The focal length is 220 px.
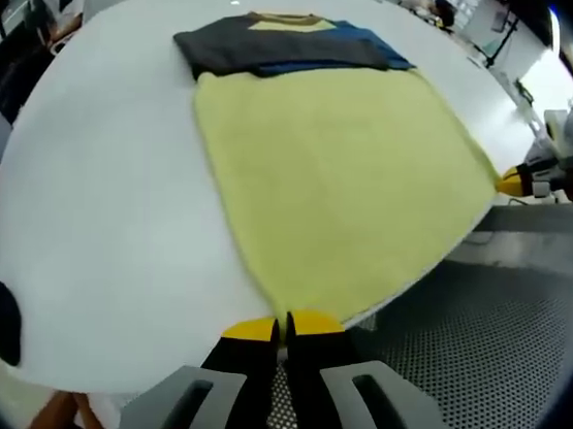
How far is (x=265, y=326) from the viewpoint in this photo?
0.318ft

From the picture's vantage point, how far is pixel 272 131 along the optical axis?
6.54 inches

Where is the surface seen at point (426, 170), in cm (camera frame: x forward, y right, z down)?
(18.6, 14.2, -4.4)

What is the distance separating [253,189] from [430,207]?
6.19 inches

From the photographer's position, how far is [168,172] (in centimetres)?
14.1

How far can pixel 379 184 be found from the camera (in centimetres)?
16.7

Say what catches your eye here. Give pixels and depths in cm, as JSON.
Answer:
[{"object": "white desk", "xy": [105, 194], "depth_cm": 12.6}, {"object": "yellow garment", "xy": [338, 178], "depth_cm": 16.1}]

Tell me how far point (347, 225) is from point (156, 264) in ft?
0.429

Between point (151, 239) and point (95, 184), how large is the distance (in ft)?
0.258

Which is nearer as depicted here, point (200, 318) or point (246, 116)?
point (200, 318)

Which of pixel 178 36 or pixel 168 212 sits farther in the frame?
pixel 178 36

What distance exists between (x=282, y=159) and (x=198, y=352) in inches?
5.67

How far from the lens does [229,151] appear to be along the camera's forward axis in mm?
154

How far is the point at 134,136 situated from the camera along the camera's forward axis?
0.147 metres

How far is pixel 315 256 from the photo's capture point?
0.457 ft

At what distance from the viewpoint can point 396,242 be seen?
0.154 meters

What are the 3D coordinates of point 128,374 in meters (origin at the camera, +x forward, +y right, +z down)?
(0.088, -0.105, 0.110)

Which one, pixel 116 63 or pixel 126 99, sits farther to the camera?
pixel 116 63
